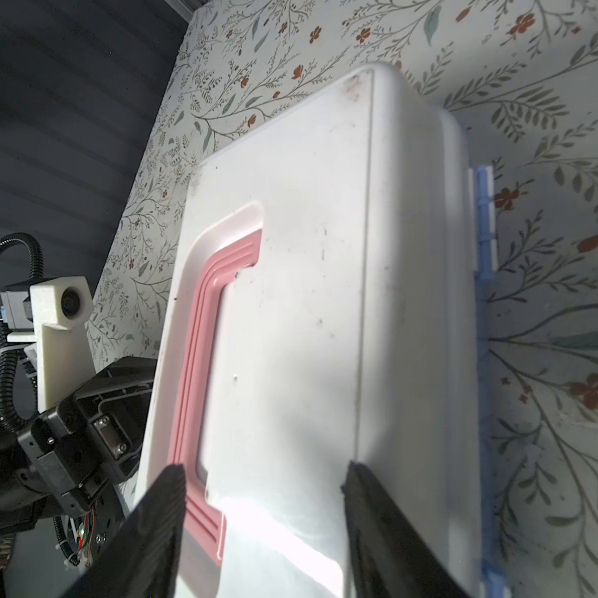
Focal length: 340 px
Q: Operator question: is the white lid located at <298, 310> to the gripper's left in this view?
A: Nope.
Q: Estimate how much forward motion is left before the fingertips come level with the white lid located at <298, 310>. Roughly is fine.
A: The white lid located at <298, 310>: 5 cm.
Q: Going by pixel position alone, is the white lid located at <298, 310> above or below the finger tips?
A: The white lid located at <298, 310> appears above the finger tips in the shot.
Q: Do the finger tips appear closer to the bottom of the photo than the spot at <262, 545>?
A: Nope.
